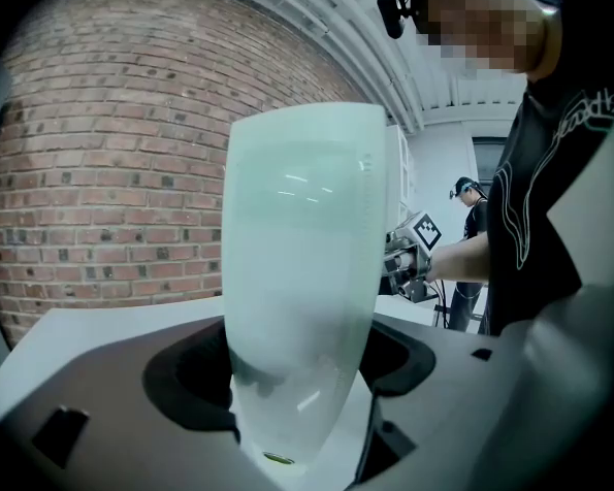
more distant of pixel <398, 117> / pixel <356, 341> ... pixel <398, 117>
pixel <252, 159> camera depth ... 4.7 cm
est. distance pixel <258, 135> to pixel <234, 298> ... 6.0 cm
estimated depth of pixel <234, 298> ... 5.4 cm
range to pixel <258, 135> ... 4.5 cm
